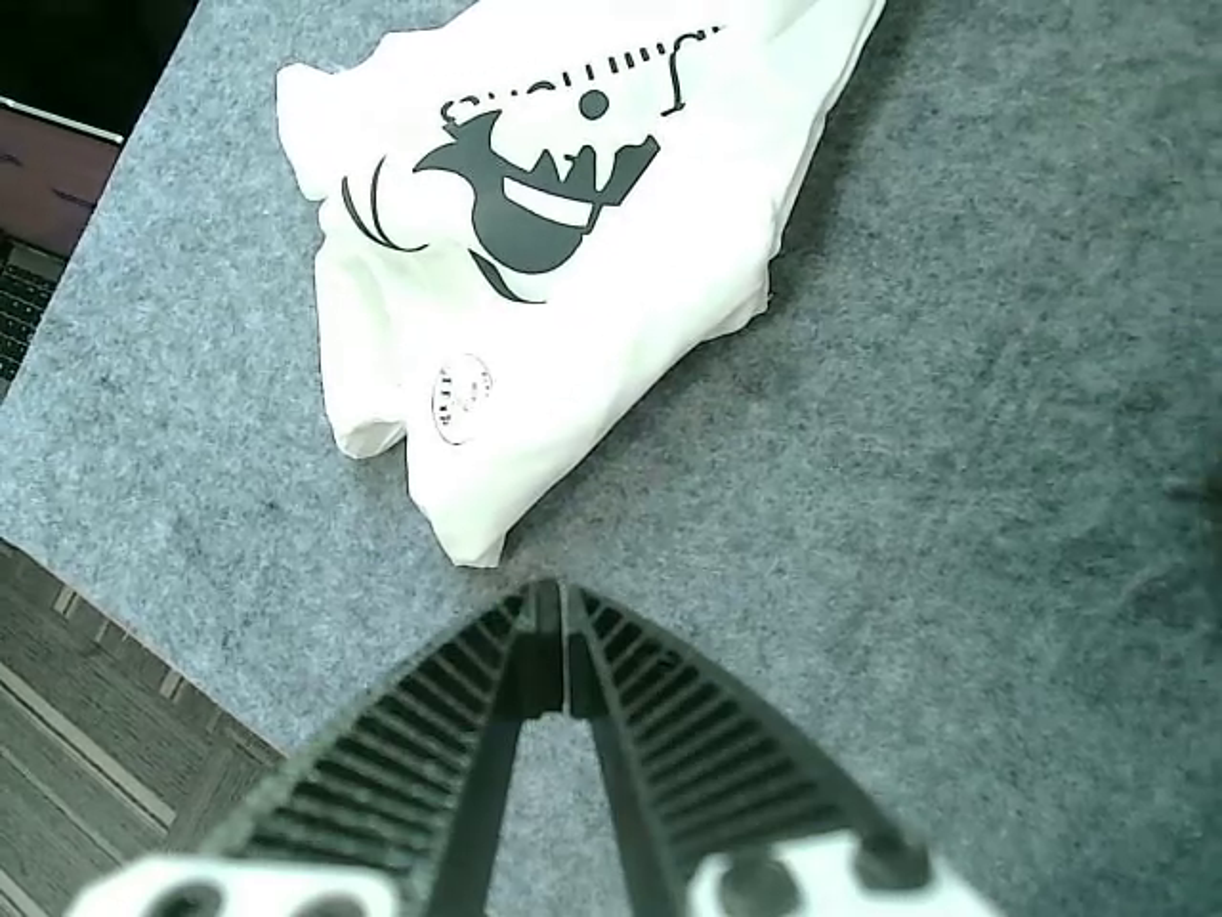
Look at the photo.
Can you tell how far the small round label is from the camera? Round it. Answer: 24 cm.
